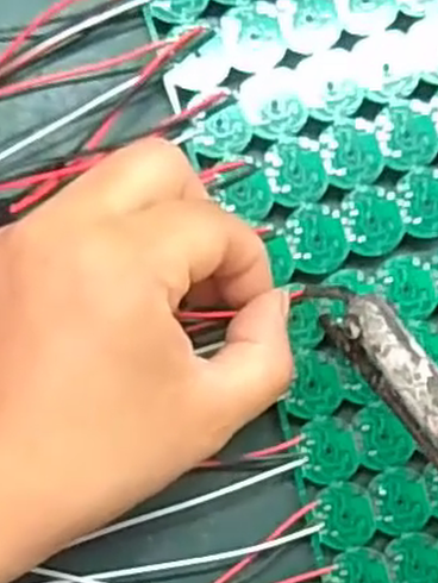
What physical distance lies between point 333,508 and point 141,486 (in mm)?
75

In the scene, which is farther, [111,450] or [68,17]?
[68,17]

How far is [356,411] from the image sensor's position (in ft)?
0.887

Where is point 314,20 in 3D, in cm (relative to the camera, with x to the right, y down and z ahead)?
(3.0, -8.2, 28.2)

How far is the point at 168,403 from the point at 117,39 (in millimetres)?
127

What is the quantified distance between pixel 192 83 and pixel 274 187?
0.041m

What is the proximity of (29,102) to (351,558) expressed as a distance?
0.588ft

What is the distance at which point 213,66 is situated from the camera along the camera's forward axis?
28.1 centimetres

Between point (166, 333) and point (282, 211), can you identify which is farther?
point (282, 211)

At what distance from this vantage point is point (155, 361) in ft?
0.699

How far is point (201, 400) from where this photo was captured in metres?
0.225

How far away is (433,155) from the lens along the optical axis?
0.276 meters

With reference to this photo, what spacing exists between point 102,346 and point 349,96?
12.3 cm

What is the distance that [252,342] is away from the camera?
24.1cm

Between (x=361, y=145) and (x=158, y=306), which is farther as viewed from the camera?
(x=361, y=145)

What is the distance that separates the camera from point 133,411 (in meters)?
0.214

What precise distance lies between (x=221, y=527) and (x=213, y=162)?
0.117m

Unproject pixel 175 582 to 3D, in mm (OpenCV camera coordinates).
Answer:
(-14, 93, 265)

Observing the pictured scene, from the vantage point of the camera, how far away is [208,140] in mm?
277

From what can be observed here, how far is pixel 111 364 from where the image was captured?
20.9 cm

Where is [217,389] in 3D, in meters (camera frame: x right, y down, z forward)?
(0.000, 0.026, 0.228)
